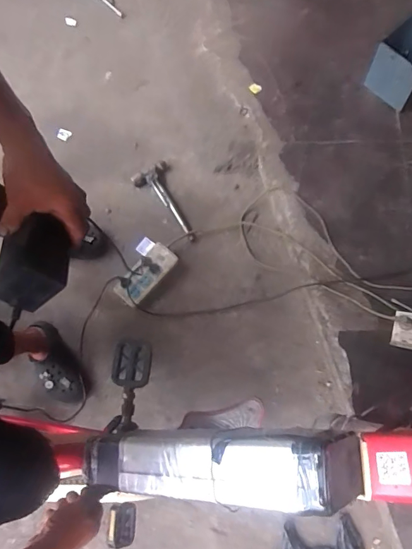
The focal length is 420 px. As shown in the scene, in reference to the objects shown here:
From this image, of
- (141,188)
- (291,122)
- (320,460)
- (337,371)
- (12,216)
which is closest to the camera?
(320,460)

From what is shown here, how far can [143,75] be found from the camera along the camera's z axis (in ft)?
4.896

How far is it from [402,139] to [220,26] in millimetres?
678

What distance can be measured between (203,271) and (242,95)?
59.1 cm

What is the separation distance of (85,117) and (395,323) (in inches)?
44.12

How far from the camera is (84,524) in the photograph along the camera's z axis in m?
0.523

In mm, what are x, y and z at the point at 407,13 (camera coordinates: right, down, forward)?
(735, -937, 1615)

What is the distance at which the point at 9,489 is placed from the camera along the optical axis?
1.396ft

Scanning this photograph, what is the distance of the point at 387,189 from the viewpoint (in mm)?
1284

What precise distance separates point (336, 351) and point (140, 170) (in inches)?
31.03

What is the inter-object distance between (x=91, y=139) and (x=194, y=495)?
118.7 cm

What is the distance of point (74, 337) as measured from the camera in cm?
117.8

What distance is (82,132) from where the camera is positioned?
1.410 meters

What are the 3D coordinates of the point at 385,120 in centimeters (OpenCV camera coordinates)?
(59.9, -50.6, 144.2)

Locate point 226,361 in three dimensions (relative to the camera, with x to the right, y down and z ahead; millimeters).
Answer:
(58, 245, 1162)

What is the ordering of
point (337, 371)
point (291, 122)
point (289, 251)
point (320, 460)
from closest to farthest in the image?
point (320, 460)
point (337, 371)
point (289, 251)
point (291, 122)

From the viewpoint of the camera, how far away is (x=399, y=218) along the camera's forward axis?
1235 millimetres

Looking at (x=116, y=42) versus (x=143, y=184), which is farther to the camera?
(x=116, y=42)

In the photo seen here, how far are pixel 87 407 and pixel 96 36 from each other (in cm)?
126.9

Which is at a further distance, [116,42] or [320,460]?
[116,42]

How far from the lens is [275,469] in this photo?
431mm

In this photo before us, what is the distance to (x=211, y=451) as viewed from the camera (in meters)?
0.484

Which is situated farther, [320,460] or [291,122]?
[291,122]
